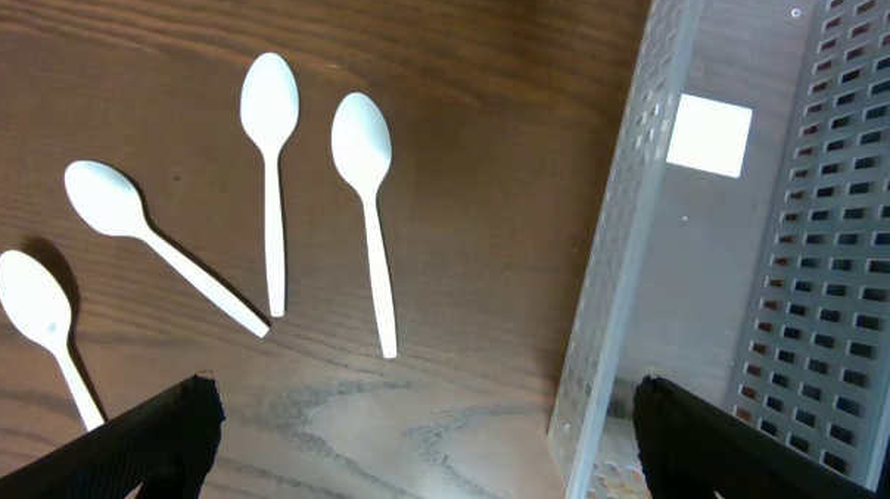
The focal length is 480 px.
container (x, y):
(713,264)
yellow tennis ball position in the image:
Not visible.
